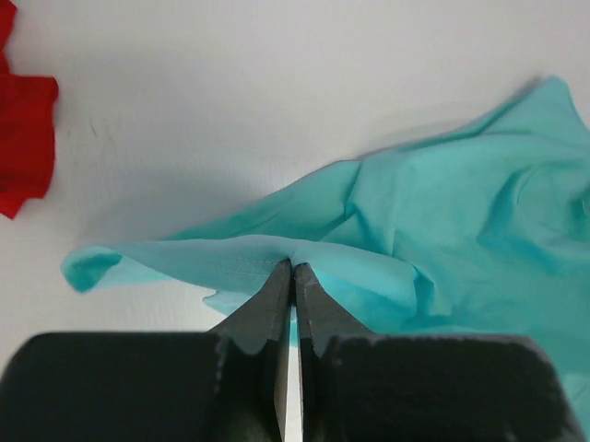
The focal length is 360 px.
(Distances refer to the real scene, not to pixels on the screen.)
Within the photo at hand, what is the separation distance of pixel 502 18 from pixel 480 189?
0.18m

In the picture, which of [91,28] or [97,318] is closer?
[91,28]

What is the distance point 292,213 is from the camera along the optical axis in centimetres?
33.9

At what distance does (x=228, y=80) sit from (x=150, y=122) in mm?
76

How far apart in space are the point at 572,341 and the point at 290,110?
0.38m

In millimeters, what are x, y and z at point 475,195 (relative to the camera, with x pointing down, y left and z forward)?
(-32, -182, 367)

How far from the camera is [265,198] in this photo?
334 millimetres

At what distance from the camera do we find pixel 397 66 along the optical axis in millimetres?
348

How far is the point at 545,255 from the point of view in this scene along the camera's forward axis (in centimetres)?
37.4

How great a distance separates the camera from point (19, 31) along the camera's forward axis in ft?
0.90

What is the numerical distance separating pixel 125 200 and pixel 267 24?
0.648 feet

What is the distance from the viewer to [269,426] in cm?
6.8

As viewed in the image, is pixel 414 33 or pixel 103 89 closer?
pixel 103 89

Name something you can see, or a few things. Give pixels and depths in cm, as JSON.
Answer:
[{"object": "red shirt", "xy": [23, 138], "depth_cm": 27.3}]

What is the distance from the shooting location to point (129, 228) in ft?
1.03

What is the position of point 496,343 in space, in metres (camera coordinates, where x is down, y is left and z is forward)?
(0.011, -0.018, 0.033)

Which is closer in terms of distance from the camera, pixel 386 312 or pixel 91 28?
pixel 91 28

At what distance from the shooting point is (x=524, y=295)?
0.38 meters
